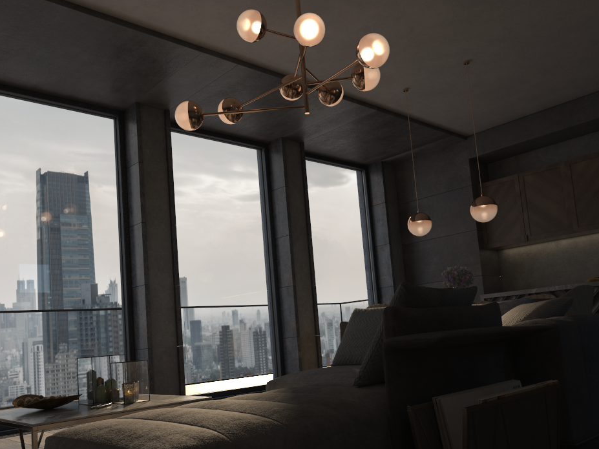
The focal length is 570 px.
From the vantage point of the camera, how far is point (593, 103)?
6594mm

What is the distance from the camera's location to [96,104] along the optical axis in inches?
223

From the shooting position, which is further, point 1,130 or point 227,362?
point 227,362

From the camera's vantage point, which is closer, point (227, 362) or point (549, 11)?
point (549, 11)

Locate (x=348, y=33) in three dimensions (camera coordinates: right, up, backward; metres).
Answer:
(0.40, 1.57, -4.89)

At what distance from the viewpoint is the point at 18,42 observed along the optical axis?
448cm

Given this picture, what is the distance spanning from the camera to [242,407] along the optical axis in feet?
6.22

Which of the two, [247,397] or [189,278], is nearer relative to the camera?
[247,397]

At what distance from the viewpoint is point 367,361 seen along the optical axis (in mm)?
2305

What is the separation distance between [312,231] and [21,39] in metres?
4.09

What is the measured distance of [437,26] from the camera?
491cm

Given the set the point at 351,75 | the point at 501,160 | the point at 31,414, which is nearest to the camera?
the point at 31,414

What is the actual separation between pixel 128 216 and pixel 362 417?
4294mm

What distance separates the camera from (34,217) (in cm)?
506

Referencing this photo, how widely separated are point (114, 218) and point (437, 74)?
3.48 metres

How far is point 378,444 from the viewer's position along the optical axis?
1860 mm

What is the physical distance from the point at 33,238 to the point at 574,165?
590 cm

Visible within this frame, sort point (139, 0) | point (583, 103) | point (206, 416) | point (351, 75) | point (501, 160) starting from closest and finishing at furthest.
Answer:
1. point (206, 416)
2. point (351, 75)
3. point (139, 0)
4. point (583, 103)
5. point (501, 160)

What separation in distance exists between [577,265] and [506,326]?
17.9ft

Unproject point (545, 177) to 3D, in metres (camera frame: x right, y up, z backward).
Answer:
(2.97, 0.55, -7.04)

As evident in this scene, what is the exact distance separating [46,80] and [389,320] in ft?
14.0

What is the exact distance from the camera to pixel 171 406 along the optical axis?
2.80 metres

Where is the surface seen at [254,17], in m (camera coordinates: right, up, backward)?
(-0.28, 1.26, -3.63)
